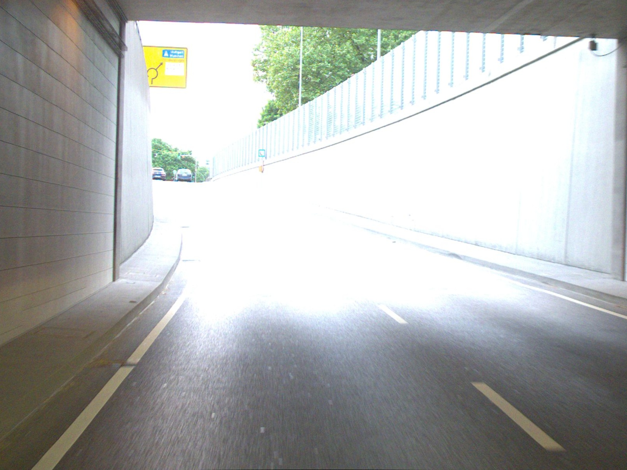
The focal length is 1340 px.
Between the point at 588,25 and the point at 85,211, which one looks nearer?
the point at 85,211

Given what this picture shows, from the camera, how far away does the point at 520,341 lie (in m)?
15.2

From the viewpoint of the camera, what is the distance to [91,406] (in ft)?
33.8

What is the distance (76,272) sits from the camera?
660 inches

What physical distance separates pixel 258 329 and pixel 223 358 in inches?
127

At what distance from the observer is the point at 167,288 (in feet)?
73.7

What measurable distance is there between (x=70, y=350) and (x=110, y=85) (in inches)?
307

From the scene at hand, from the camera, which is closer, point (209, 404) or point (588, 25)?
point (209, 404)

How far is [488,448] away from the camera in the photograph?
858 cm

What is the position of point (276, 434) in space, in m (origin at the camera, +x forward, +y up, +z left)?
(9.05, -1.34, 0.25)

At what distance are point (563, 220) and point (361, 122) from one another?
38.4m

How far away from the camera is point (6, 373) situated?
35.8ft

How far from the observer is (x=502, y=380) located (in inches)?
470

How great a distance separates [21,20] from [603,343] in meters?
7.37

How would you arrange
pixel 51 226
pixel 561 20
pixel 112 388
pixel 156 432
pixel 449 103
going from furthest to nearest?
1. pixel 449 103
2. pixel 561 20
3. pixel 51 226
4. pixel 112 388
5. pixel 156 432

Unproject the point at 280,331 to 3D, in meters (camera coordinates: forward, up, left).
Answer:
(16.32, -1.17, 0.40)

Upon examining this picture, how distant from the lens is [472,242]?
130 ft

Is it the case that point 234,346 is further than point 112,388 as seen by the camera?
Yes

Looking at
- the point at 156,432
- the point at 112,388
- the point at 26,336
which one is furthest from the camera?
the point at 26,336

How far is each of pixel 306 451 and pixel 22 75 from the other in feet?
19.3

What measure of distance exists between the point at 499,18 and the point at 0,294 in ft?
40.3

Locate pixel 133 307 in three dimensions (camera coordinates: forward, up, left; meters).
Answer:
(17.92, -0.96, 2.41)

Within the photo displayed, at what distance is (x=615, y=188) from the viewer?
24754 mm
